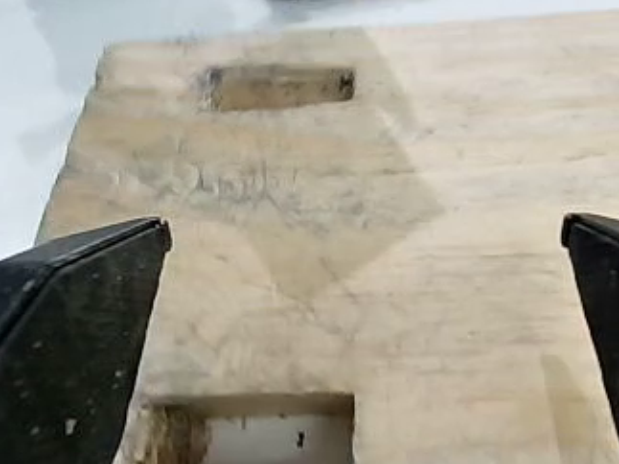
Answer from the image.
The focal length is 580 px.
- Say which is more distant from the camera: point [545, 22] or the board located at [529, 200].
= point [545, 22]
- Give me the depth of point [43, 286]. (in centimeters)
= 7.1
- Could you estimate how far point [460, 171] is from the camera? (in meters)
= 0.127
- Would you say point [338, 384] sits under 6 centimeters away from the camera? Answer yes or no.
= No
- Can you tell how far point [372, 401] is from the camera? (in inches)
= 4.1
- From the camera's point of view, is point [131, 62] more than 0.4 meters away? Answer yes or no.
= No
